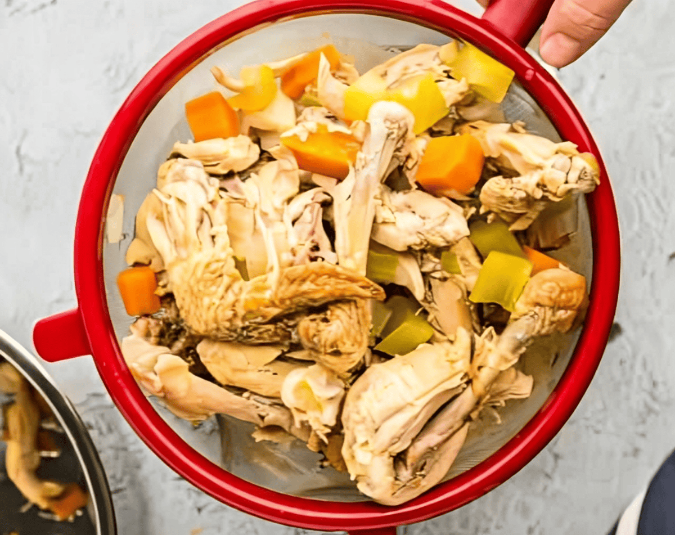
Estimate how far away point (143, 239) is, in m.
0.603
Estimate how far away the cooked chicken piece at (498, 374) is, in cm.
58.2
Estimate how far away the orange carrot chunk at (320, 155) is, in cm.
57.5
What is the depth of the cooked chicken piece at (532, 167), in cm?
57.3
